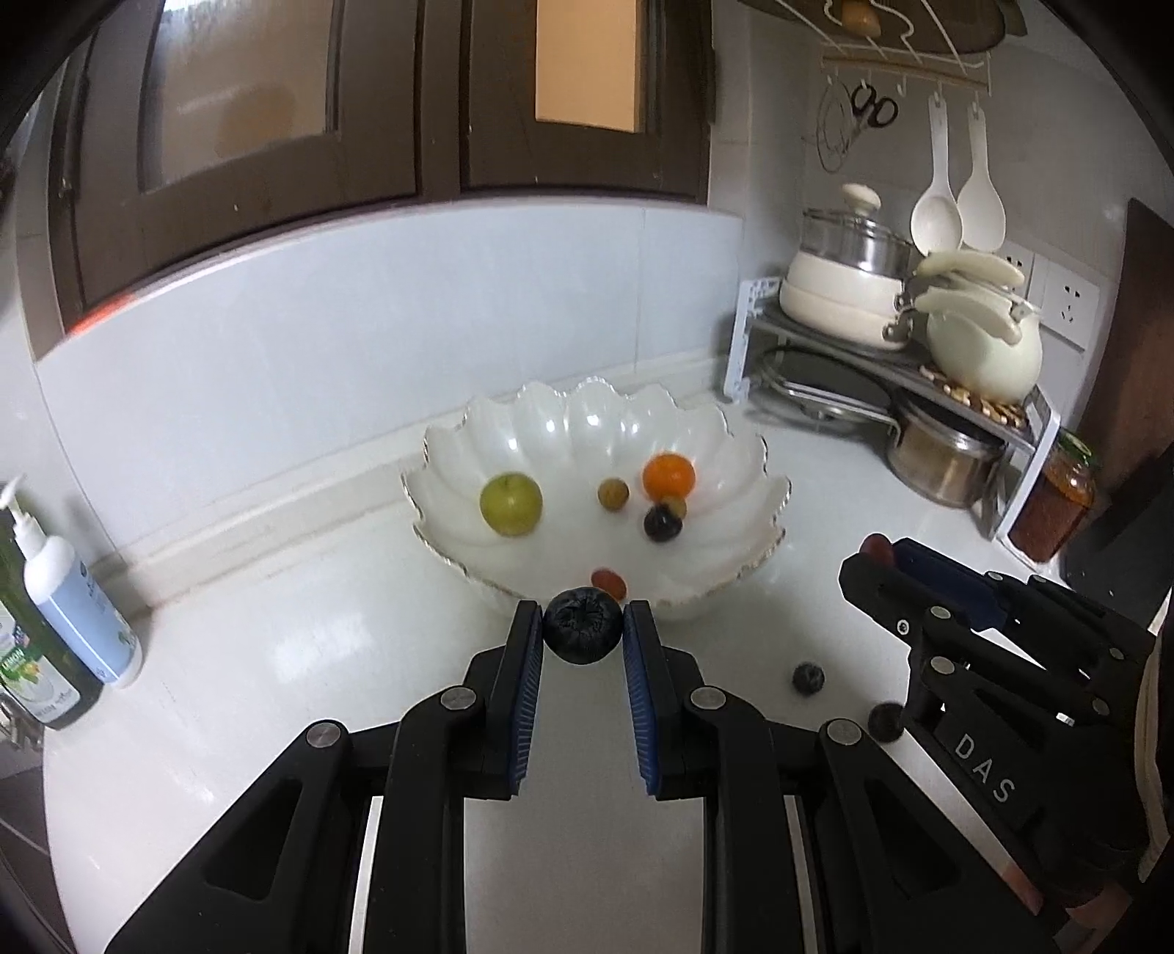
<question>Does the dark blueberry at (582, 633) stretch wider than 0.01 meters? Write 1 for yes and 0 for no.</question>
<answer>1</answer>
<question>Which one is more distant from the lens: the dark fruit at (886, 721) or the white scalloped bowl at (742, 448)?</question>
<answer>the white scalloped bowl</answer>
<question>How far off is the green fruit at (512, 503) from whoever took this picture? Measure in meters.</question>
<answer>0.328 meters</answer>
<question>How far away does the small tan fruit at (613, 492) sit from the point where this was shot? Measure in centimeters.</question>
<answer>36.9 centimeters</answer>
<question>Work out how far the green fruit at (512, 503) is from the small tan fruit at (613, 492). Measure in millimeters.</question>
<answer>88 millimeters</answer>
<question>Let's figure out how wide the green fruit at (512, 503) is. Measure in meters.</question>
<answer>0.047 meters</answer>
